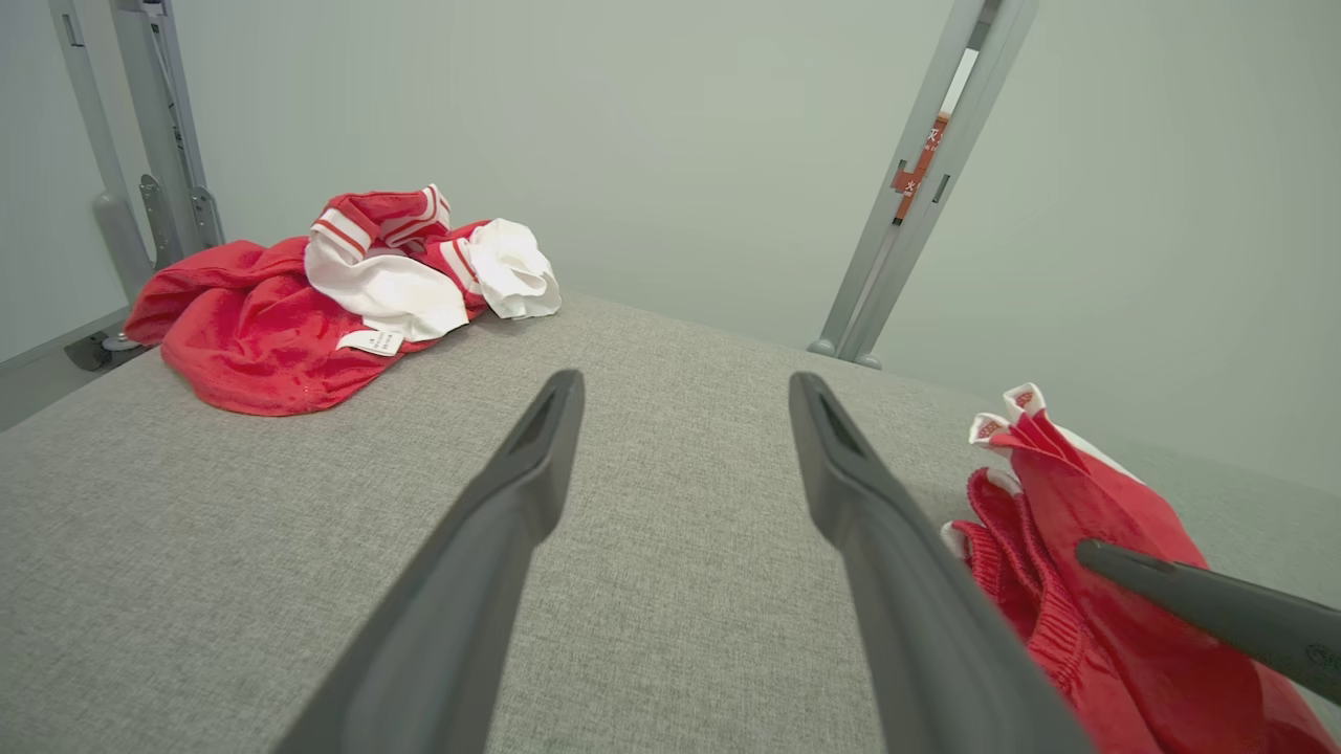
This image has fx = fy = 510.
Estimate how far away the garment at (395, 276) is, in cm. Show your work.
True size ≈ 23.9 cm
Edges: (173, 366), (521, 226)
Apparent size = √((521 − 173)² + (366 − 226)²) = 375 px
Depth = focal length × true size / apparent size = 510 × 23.9 / 375 = 32.5 cm
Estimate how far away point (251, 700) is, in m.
0.161
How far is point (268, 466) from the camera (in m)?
0.234
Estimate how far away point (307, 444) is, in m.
0.249
